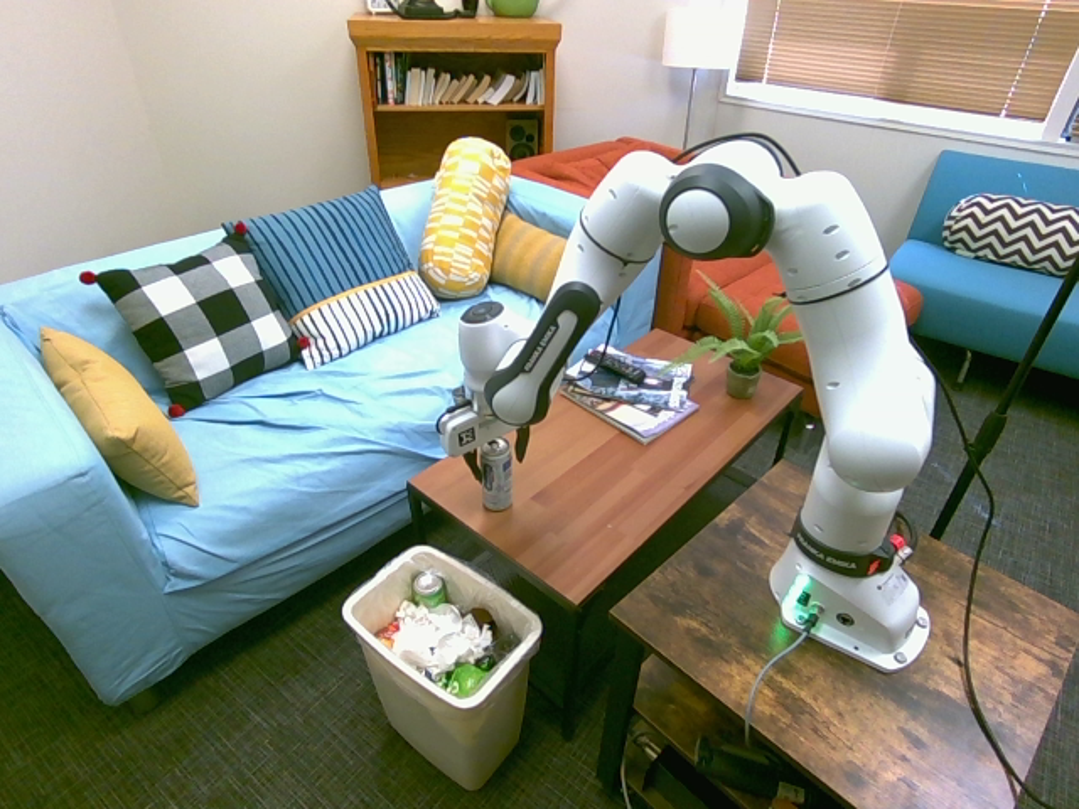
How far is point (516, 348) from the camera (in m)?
1.01
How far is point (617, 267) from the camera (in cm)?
85.6
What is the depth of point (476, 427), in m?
1.14
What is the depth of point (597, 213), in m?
0.83
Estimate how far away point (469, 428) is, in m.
1.13
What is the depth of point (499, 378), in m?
0.96
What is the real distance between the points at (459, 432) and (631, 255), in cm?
43.7
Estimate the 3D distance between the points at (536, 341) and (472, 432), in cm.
28.5
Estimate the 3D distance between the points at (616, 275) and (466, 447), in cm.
43.0
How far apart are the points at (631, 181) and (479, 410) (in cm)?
46.5
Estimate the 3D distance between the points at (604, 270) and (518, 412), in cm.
23.8
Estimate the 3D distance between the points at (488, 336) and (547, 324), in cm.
15.1
